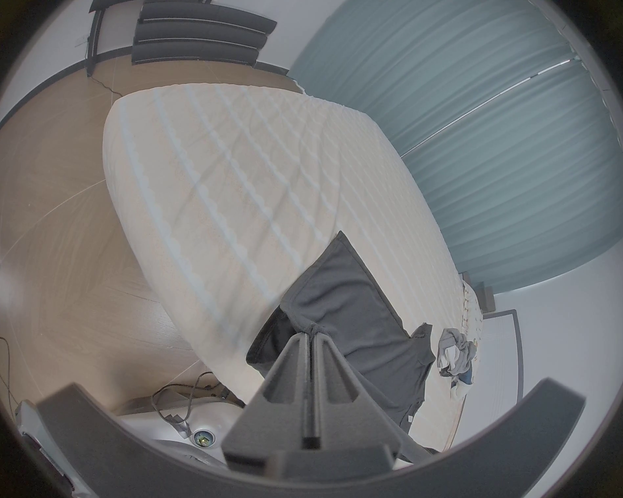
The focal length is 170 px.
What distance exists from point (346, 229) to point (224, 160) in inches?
11.82

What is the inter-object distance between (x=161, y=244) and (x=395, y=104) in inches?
73.19

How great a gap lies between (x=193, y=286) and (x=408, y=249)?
0.664 metres

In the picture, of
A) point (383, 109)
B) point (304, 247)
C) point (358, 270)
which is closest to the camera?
point (304, 247)

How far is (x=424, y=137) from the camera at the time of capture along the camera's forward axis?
45.08 inches

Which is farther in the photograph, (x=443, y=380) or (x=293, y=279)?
(x=443, y=380)

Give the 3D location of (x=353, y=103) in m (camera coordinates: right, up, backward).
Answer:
(0.426, 1.458, -1.358)

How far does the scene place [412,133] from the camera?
46.80 inches

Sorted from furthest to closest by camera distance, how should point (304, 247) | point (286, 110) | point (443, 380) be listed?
point (443, 380) → point (286, 110) → point (304, 247)

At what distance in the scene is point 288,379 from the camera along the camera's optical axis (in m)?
0.058

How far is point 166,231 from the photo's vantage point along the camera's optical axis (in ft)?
0.603

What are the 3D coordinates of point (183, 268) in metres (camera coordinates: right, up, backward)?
(-0.166, -0.026, -0.188)

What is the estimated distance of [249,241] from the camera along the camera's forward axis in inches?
9.98

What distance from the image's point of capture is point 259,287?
9.56 inches

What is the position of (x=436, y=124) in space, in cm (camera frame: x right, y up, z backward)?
(104.3, 104.0, -102.3)

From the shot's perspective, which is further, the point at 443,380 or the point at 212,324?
the point at 443,380

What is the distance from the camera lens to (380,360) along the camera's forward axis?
0.333m

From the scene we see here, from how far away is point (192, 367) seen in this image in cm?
42.8

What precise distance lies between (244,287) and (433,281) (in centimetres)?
83.3

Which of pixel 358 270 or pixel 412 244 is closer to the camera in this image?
pixel 358 270

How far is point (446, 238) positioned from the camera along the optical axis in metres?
1.415

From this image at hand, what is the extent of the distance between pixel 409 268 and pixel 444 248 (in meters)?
0.846

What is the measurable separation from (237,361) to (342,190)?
1.459 feet
